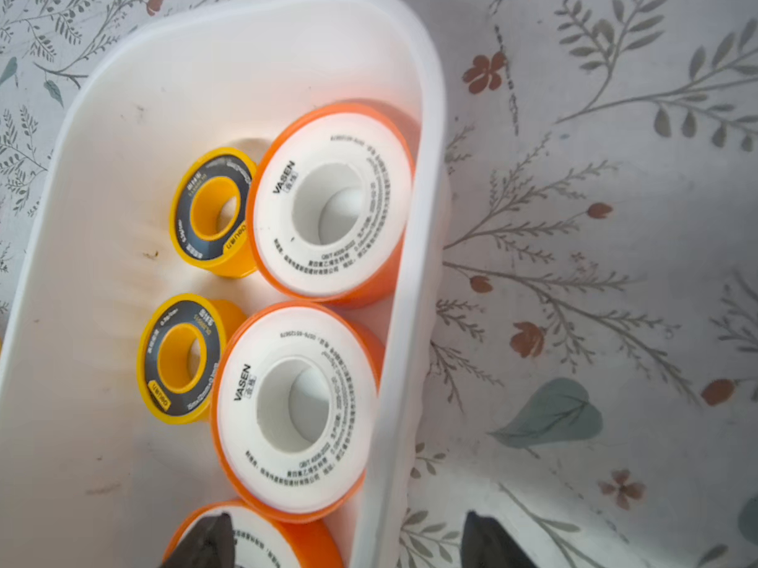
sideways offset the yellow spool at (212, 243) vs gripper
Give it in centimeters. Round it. left by 6
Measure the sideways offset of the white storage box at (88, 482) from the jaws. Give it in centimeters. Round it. left by 12
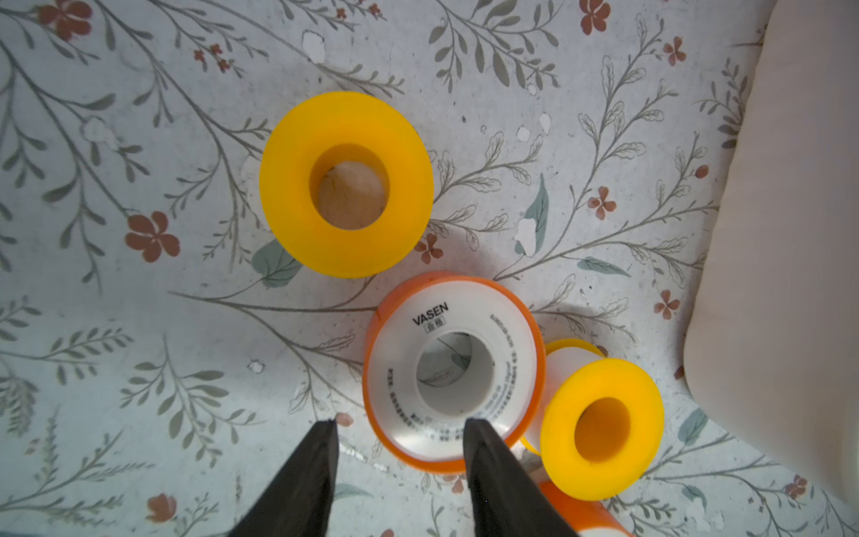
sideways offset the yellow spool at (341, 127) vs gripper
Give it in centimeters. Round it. left by 2
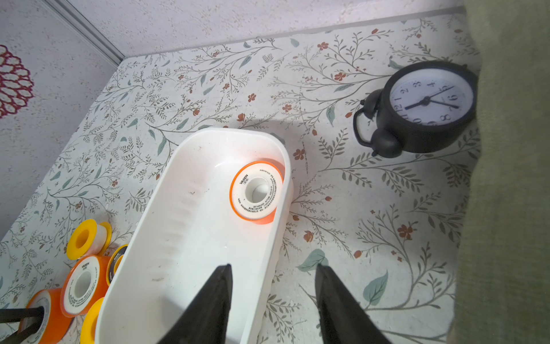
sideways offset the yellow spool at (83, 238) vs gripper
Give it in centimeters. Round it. left by 32
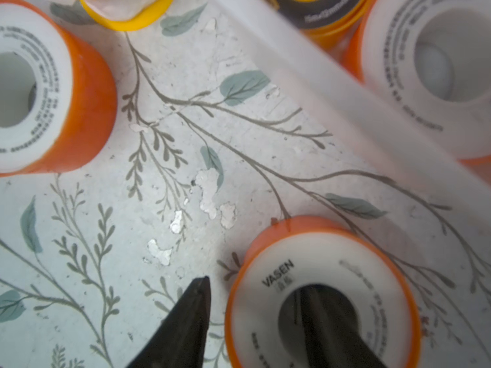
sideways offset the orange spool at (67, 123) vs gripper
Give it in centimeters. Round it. left by 8
